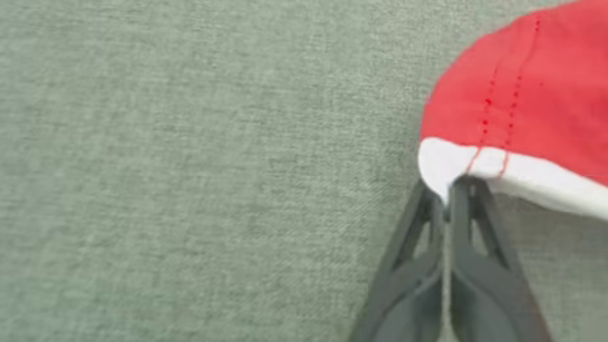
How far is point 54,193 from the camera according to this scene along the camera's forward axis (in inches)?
5.78

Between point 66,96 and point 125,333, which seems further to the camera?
point 66,96

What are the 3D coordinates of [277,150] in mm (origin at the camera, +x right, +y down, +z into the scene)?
(-6, -5, 152)

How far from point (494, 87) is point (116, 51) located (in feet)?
0.369

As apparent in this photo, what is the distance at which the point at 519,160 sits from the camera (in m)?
0.104

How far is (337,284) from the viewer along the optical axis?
0.131m

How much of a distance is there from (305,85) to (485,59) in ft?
0.200

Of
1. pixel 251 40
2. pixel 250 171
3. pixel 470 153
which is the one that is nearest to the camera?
pixel 470 153

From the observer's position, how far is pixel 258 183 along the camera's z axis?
147mm

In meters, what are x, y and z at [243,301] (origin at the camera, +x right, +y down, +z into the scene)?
(-0.013, 0.029, 0.130)

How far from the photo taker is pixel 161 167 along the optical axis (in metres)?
0.150

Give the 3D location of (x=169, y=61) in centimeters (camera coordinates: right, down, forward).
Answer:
(-3.7, -3.2, 17.1)

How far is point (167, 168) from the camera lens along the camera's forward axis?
0.492ft

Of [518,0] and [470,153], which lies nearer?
[470,153]

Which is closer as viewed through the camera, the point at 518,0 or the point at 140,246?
the point at 140,246

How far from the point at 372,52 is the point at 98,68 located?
0.256 ft

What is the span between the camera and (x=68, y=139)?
155 mm

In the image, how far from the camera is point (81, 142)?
0.155 metres

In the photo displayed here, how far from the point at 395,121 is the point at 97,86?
0.269ft

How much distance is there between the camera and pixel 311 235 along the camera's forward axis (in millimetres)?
138

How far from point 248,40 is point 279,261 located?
7.5cm

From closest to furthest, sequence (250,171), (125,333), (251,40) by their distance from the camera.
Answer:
(125,333) < (250,171) < (251,40)

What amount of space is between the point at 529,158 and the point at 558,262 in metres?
0.042
